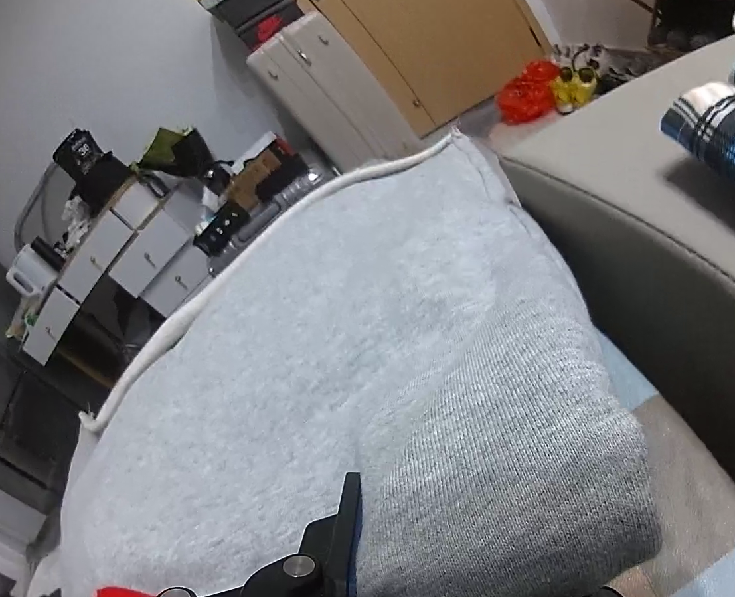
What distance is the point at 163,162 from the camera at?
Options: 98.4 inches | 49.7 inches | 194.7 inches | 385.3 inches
49.7 inches
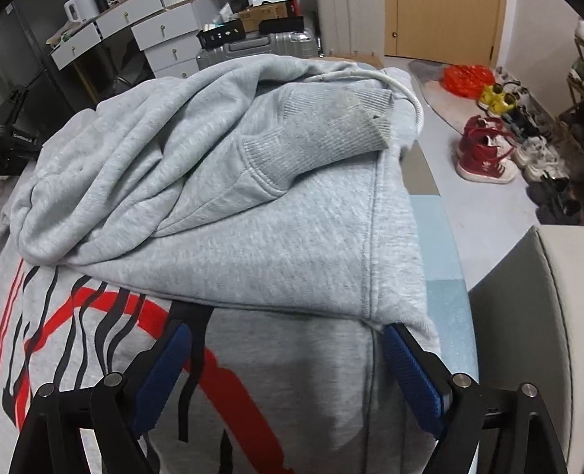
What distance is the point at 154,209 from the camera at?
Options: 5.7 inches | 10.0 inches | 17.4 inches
5.7 inches
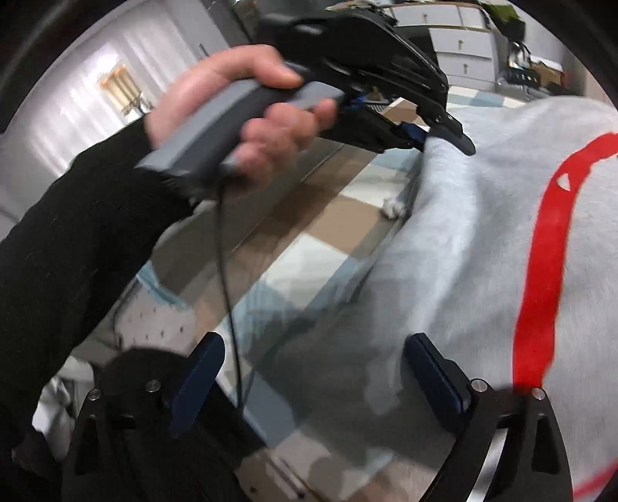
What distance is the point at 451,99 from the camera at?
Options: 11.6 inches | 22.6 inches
11.6 inches
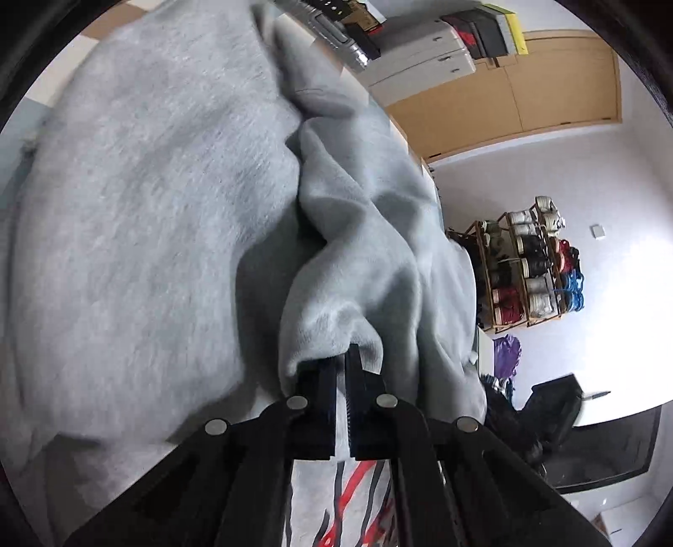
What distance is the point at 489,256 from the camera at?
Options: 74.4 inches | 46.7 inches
46.7 inches
